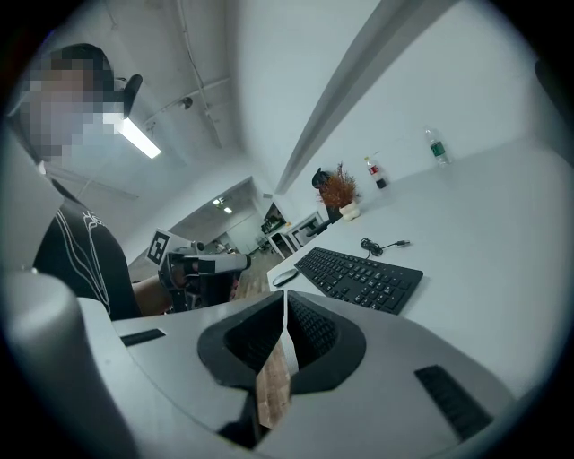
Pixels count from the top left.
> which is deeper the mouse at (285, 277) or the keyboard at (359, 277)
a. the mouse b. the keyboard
a.
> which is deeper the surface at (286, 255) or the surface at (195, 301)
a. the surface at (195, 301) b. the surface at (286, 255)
b.
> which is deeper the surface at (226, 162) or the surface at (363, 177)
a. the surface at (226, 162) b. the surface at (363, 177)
a.
